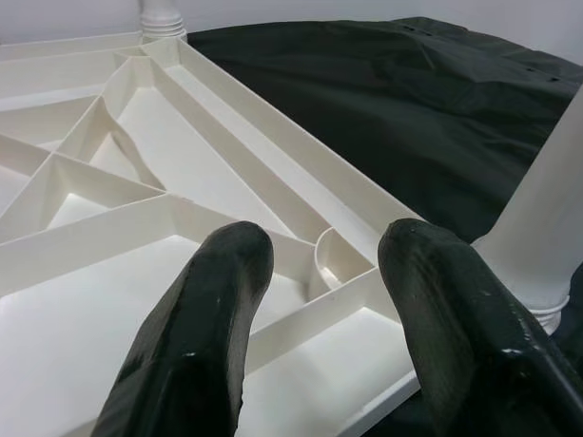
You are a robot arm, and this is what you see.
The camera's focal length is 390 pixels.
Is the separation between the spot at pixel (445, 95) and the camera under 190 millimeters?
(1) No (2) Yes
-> (1)
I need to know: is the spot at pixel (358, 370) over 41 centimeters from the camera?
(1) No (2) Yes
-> (1)
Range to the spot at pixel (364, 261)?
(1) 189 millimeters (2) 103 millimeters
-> (1)
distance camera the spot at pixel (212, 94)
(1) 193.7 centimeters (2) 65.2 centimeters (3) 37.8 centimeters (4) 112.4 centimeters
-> (3)
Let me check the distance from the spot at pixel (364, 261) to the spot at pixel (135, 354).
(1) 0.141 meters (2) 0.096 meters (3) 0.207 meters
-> (1)
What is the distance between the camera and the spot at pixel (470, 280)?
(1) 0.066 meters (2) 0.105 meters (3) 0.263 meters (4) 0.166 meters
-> (1)
